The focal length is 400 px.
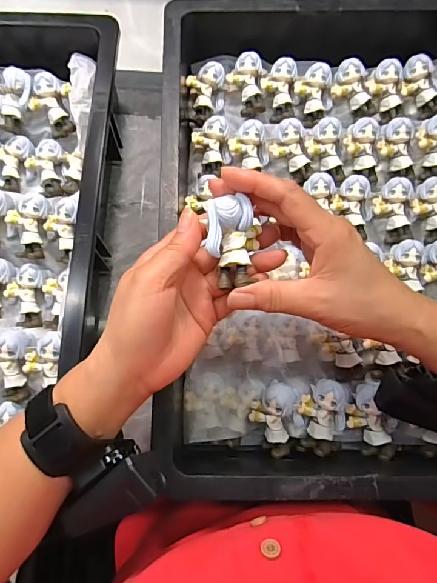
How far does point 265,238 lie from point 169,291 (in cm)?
8.2

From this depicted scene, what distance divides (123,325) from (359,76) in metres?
0.360

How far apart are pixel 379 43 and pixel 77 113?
320 mm

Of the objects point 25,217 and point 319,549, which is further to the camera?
point 25,217

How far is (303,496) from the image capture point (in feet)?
0.939

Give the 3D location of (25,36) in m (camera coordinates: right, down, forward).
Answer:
(-0.197, -0.258, 0.413)

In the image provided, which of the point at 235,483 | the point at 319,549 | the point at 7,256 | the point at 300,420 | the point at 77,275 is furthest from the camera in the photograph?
the point at 7,256

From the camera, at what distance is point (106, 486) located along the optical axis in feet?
0.805

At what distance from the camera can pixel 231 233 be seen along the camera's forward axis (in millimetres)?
265

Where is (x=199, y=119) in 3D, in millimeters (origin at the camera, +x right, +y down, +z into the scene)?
(-20, -174, 415)

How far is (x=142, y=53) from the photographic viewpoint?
1.558ft

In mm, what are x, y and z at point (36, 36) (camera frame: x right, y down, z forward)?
(-186, -257, 412)

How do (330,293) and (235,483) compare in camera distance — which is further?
(235,483)

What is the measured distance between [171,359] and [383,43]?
1.333 ft

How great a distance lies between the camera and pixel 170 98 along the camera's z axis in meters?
0.359

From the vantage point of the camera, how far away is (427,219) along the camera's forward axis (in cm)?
39.7

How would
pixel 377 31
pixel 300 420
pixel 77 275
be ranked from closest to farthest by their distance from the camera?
pixel 77 275, pixel 300 420, pixel 377 31

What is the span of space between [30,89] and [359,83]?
12.96 inches

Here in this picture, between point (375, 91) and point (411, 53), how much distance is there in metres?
0.061

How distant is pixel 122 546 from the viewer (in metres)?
0.427

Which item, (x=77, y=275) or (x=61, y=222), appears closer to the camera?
(x=77, y=275)

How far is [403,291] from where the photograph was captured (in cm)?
26.1

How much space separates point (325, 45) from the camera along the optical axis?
1.437ft
